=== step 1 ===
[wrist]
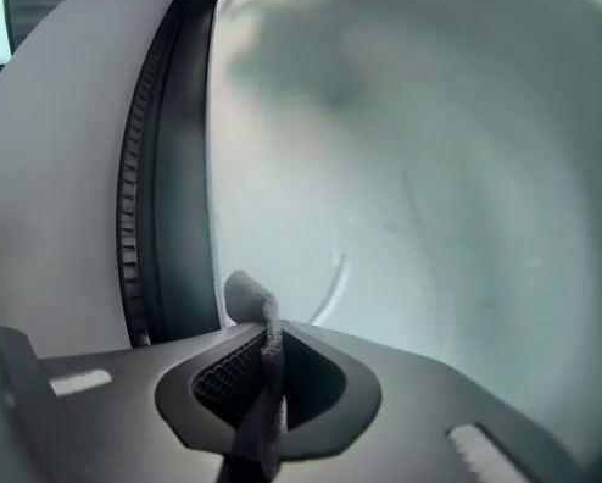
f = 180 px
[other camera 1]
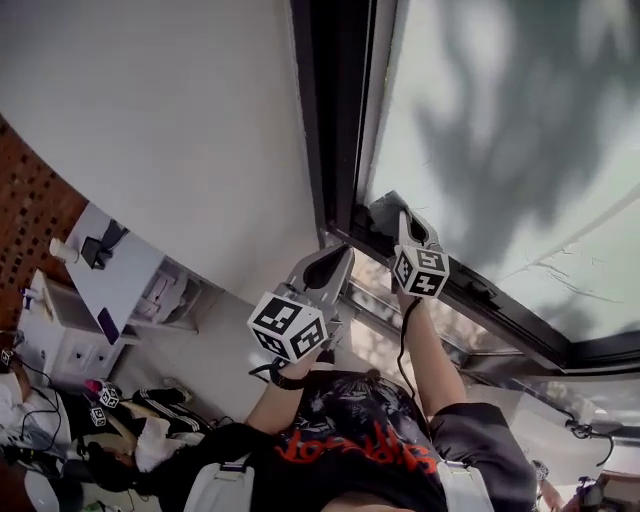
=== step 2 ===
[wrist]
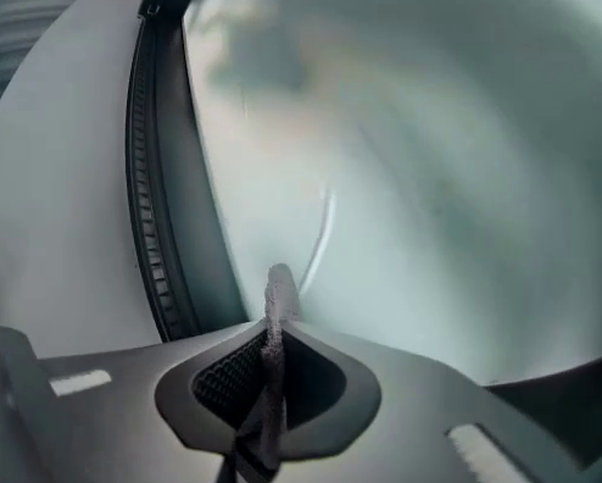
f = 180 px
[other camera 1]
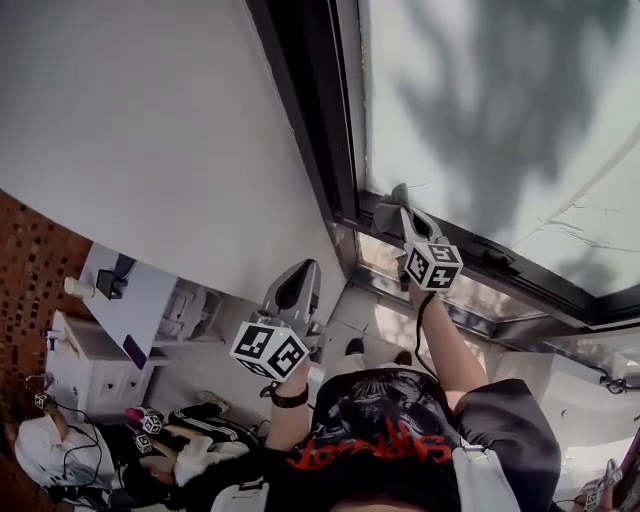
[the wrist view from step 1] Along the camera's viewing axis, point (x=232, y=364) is 66 millimeters out.
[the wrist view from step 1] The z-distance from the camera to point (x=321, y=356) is 71 millimeters.
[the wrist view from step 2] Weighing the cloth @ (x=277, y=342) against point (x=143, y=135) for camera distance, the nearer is the cloth @ (x=277, y=342).
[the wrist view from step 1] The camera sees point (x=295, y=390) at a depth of 85 millimeters.
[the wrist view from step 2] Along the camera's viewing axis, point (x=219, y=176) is 189 millimeters out.
